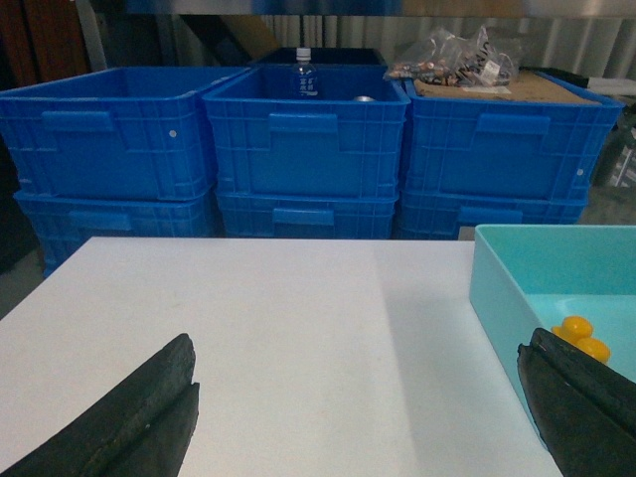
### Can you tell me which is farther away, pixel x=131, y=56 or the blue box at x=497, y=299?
pixel x=131, y=56

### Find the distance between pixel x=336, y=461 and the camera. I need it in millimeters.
329 mm

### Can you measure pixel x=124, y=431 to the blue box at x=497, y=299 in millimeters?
409 mm

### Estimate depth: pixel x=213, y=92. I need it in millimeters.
634 mm

